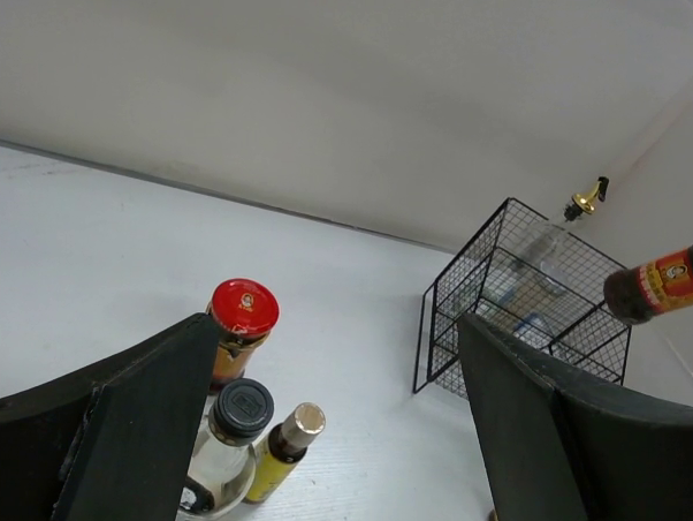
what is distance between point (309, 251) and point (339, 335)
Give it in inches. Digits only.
6.5
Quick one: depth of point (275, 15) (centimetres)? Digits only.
57.8
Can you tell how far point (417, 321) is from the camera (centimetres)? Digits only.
75.4
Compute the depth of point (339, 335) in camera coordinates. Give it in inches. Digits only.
25.5
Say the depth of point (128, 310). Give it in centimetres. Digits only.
52.0
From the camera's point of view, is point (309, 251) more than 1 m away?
nope
